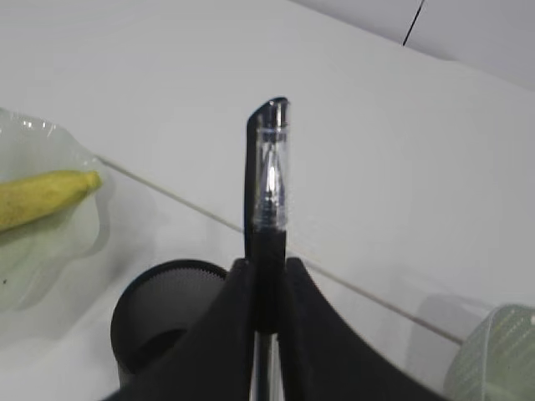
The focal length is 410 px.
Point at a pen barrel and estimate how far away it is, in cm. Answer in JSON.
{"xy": [269, 180], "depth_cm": 10.9}
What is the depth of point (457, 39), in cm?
75.8
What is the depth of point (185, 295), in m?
0.281
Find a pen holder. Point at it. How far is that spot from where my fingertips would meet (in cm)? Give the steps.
Where the fingertips would meet: pixel (264, 270), depth ≈ 12.1 cm
Pen holder: pixel (166, 322), depth ≈ 30.2 cm
Forward = object depth - fingertip depth = 30.2 - 12.1 = 18.1 cm
Right of the fingertips ≈ -7.3 cm
Down from the fingertips ≈ 7.6 cm
Distance = √(forward² + right² + down²) = √(18.1² + (-7.3)² + 7.6²) = 20.9 cm
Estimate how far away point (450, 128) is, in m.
0.632
